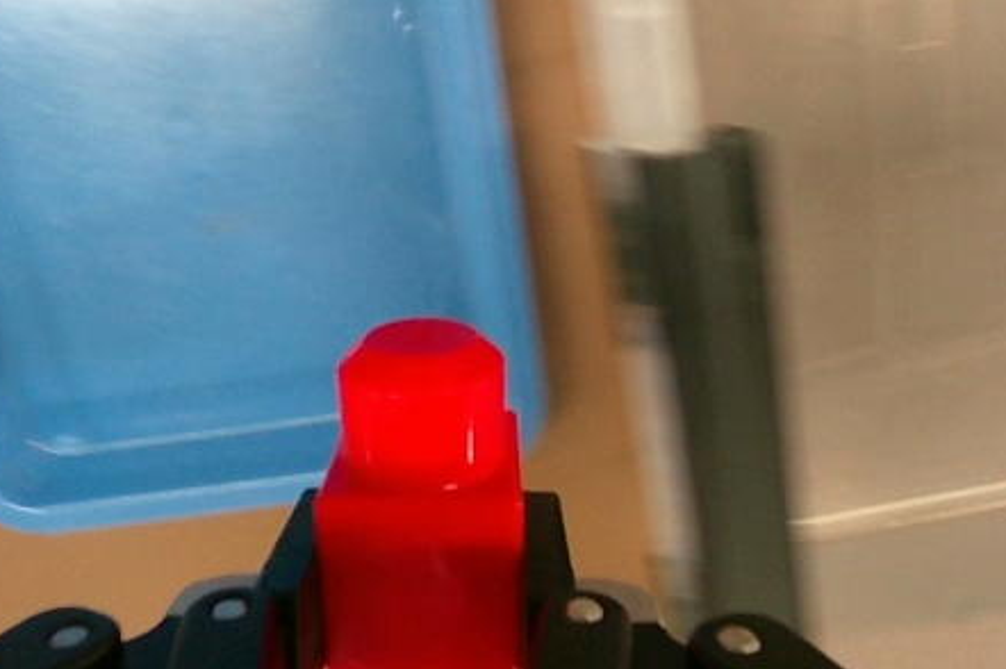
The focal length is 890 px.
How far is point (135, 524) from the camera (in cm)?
42.3
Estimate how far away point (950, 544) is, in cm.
43.5
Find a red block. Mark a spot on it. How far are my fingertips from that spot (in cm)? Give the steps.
Where the fingertips would meet: at (427, 575), depth ≈ 16.4 cm
Red block: at (417, 506), depth ≈ 13.2 cm
Forward = object depth − fingertip depth = 13.2 − 16.4 = -3.2 cm
Right of the fingertips ≈ 0.1 cm
Down from the fingertips ≈ -2.3 cm
Straight-line distance = √(forward² + right² + down²) = √((-3.2)² + 0.1² + (-2.3)²) = 3.9 cm
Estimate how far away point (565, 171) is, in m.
0.371
